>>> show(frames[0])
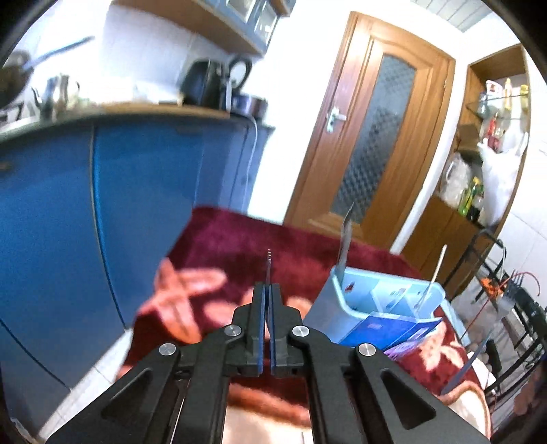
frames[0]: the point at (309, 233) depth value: 49.2cm.
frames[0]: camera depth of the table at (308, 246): 44.0cm.
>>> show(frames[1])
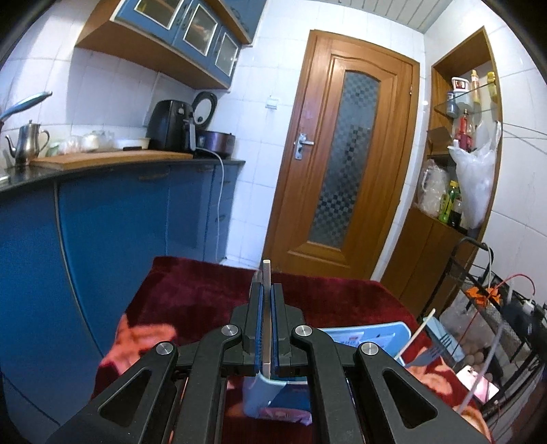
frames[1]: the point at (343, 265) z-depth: 150.2cm.
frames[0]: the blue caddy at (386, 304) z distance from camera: 23.1cm.
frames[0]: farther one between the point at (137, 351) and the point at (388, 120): The point at (388, 120).
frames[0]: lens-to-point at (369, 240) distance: 147.8cm.
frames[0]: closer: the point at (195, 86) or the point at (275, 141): The point at (195, 86).
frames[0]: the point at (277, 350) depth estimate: 6.9cm.
